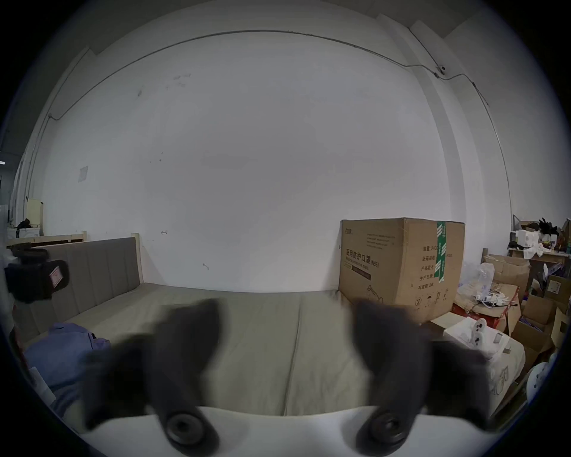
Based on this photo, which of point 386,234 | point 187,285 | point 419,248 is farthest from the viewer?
point 187,285

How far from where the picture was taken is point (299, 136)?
3.517 feet

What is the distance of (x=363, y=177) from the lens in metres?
1.121

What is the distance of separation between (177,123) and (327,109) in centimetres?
117.2

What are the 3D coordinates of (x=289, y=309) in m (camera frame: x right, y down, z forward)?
(0.022, 0.429, 0.836)

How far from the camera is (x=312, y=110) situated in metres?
1.069

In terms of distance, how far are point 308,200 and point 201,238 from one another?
75.1 centimetres

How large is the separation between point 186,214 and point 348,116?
1.418m

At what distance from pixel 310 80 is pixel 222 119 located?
0.818m

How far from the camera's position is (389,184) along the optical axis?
114.5cm

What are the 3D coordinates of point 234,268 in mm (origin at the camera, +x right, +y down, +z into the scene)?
(-333, 263, 1059)

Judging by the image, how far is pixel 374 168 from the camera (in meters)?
1.127

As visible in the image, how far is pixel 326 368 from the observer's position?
40.1cm

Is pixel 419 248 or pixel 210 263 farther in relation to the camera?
pixel 210 263

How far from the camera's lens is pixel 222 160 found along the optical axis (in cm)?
103.0

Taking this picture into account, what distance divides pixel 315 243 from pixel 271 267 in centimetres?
32.6

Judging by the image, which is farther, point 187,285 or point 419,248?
point 187,285

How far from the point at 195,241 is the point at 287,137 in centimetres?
95.0

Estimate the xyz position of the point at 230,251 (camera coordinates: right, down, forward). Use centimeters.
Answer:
(-35.8, 14.8, 105.5)

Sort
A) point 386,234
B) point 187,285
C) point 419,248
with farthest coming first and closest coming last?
point 187,285
point 386,234
point 419,248

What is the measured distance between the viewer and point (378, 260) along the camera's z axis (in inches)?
26.76

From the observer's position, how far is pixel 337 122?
1086mm

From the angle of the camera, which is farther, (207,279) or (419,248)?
(207,279)
